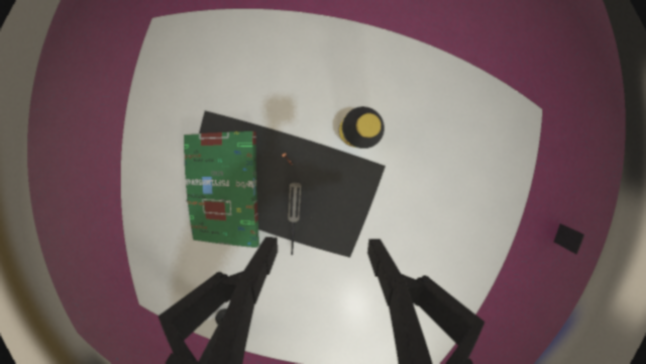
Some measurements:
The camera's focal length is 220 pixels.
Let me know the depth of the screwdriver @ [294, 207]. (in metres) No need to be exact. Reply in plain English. Looking through the camera, the screwdriver @ [294, 207] is about 0.41 metres away.
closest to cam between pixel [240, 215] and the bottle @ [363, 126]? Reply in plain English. Between the bottle @ [363, 126] and pixel [240, 215], the nearer to the camera turns out to be the bottle @ [363, 126].
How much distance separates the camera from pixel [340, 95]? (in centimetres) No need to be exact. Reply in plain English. The camera is separated from pixel [340, 95] by 39 centimetres.
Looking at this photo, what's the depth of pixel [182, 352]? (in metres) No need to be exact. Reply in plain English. Pixel [182, 352] is at a depth of 0.05 metres.
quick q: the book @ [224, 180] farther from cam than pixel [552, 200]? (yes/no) No
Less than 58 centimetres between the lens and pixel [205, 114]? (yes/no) Yes
